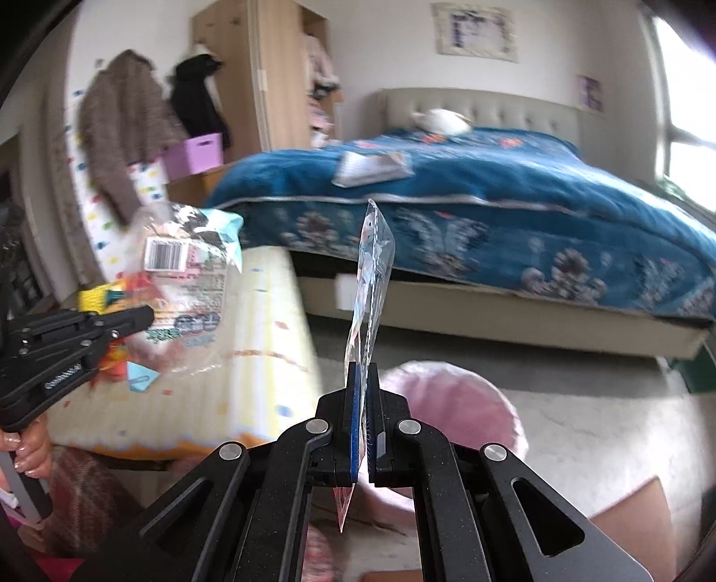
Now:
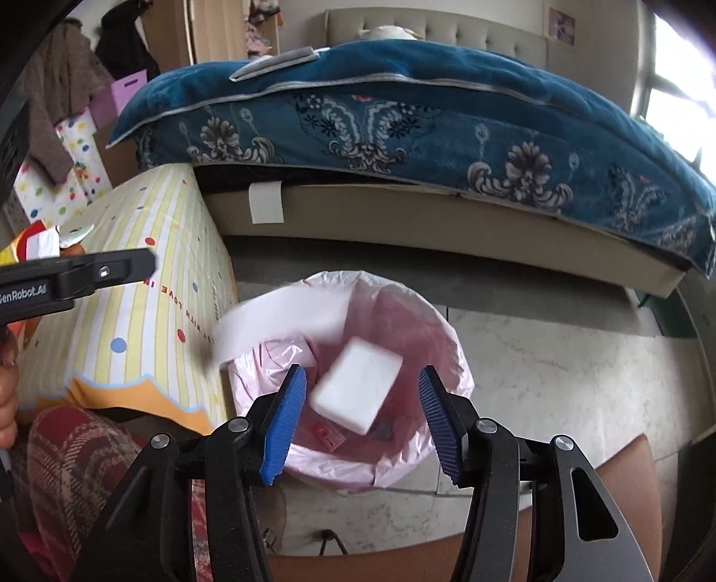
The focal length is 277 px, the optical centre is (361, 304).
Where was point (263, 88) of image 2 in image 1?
[363, 196]
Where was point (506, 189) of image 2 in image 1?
[552, 289]
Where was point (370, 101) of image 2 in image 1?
[450, 217]
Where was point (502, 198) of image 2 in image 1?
[549, 296]
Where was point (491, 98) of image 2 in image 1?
[544, 215]
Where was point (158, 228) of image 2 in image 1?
[284, 314]
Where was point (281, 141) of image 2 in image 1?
hidden
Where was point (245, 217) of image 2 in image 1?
[329, 302]
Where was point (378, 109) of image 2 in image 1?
[456, 224]
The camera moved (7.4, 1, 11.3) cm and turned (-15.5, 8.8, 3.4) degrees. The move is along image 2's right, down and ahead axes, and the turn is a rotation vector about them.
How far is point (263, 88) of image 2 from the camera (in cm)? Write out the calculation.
In image 1: (363, 196)
Lens distortion: too large to triangulate
Estimated depth ≈ 33.2 cm
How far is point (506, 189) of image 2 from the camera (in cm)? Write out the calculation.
In image 1: (552, 289)
Lens distortion: too large to triangulate
Estimated depth ≈ 42.4 cm
